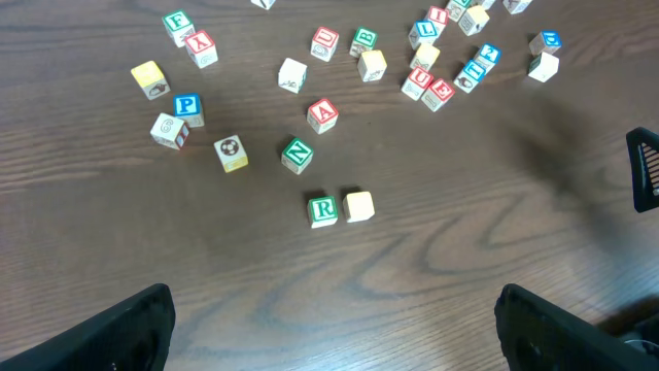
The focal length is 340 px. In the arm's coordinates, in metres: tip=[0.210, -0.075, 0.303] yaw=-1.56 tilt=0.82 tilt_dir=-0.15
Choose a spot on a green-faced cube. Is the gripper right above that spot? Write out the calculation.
Green-faced cube: pixel (299, 153)
Going straight down, the gripper lands at: (284, 305)
Error right in the picture ~ 0.008 m
Error up in the picture ~ 0.178 m
Picture right, in the arm's axes = (cos(yaw), sin(yaw)) = (cos(-1.56), sin(-1.56)) = (0.011, -1.000)
Picture up, in the arm's axes = (-sin(yaw), cos(yaw)) = (1.000, 0.011)
Move = error right * picture right + error up * picture up = 0.008 * (0.011, -1.000) + 0.178 * (1.000, 0.011) = (0.178, -0.006) m
Goal = tip + move = (0.210, -0.075) + (0.178, -0.006) = (0.388, -0.081) m
Length of the move = sqrt(0.178**2 + (-0.006)**2) = 0.178 m
Lined up (within 0.02 m)? 0.178 >= 0.02, so no
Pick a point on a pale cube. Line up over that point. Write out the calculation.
Pale cube: pixel (293, 70)
Going straight down, the gripper lands at: (284, 305)
Error right in the picture ~ -0.005 m, after correcting for the viewing angle (in raw pixels, the point is right of the landing spot)
Error up in the picture ~ 0.296 m
Picture right, in the arm's axes = (cos(yaw), sin(yaw)) = (cos(-1.56), sin(-1.56)) = (0.011, -1.000)
Picture up, in the arm's axes = (-sin(yaw), cos(yaw)) = (1.000, 0.011)
Move = error right * picture right + error up * picture up = -0.005 * (0.011, -1.000) + 0.296 * (1.000, 0.011) = (0.296, 0.008) m
Goal = tip + move = (0.210, -0.075) + (0.296, 0.008) = (0.506, -0.067) m
Length of the move = sqrt(0.296**2 + 0.008**2) = 0.296 m
Lined up to begin with (within 0.02 m)? 0.296 >= 0.02, so no
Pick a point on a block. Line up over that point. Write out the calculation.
Block: pixel (147, 73)
Going straight down, the gripper lands at: (284, 305)
Error right in the picture ~ -0.186 m
Error up in the picture ~ 0.270 m
Picture right, in the arm's axes = (cos(yaw), sin(yaw)) = (cos(-1.56), sin(-1.56)) = (0.011, -1.000)
Picture up, in the arm's axes = (-sin(yaw), cos(yaw)) = (1.000, 0.011)
Move = error right * picture right + error up * picture up = -0.186 * (0.011, -1.000) + 0.270 * (1.000, 0.011) = (0.268, 0.189) m
Goal = tip + move = (0.210, -0.075) + (0.268, 0.189) = (0.478, 0.114) m
Length of the move = sqrt(0.268**2 + 0.189**2) = 0.328 m
Lined up to begin with (within 0.02 m)? 0.328 >= 0.02, so no
